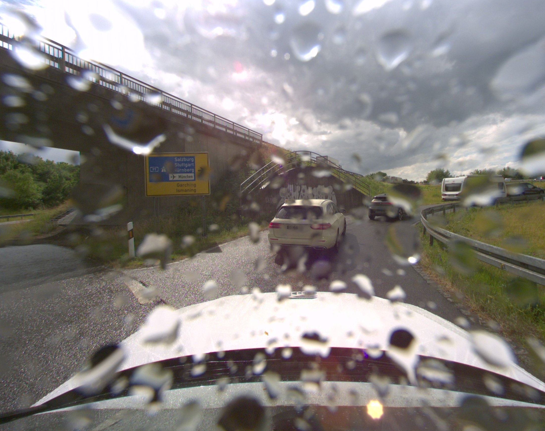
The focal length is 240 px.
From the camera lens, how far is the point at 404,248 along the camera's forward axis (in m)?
6.78

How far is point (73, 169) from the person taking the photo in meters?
71.7

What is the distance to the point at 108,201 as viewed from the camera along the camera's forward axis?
19.3 metres

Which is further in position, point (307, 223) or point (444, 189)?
point (444, 189)

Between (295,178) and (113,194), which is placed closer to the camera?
(295,178)

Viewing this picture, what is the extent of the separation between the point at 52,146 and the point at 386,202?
847 inches

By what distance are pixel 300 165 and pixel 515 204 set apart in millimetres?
16611

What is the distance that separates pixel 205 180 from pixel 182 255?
411 centimetres

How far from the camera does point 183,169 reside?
1029cm

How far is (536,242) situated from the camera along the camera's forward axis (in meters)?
6.41

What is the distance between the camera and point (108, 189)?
19203 millimetres

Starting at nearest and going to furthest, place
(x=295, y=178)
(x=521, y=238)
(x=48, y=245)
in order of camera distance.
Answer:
1. (x=521, y=238)
2. (x=48, y=245)
3. (x=295, y=178)

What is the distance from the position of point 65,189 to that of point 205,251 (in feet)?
203

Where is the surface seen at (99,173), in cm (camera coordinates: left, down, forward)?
(1310, -322, 1963)

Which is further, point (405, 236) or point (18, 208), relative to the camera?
point (18, 208)

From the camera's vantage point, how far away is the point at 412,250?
6.23 m

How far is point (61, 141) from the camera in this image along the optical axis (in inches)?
616

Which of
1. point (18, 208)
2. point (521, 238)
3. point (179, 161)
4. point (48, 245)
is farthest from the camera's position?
point (18, 208)

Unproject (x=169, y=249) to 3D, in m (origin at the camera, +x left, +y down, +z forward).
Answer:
(3.36, 1.08, 8.41)

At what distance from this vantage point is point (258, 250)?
7281 millimetres

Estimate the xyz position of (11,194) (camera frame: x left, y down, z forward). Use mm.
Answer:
(41632, -3545, 42731)

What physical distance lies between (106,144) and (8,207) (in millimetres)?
46309

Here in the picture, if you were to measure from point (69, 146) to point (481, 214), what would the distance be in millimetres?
25999
